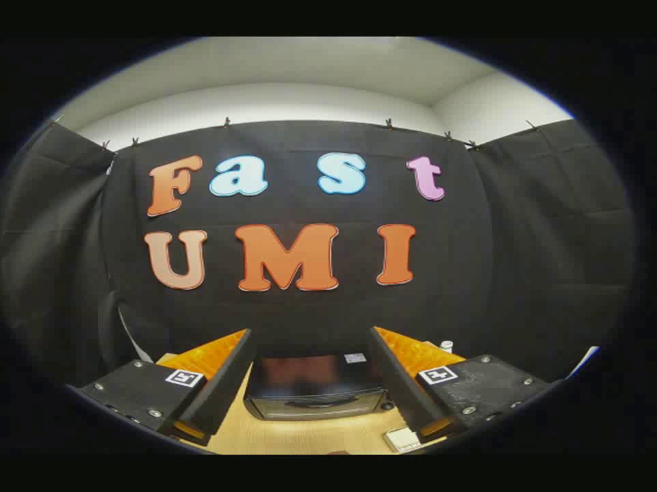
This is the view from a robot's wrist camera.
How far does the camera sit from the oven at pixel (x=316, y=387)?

about 46.3 centimetres

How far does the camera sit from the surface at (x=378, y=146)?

about 94.0 centimetres

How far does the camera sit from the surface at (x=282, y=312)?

about 84.7 centimetres

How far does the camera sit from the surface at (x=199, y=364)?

about 8.6 centimetres

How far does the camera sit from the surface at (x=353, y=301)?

about 88.7 centimetres

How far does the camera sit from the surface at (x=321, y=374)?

about 52.9 centimetres

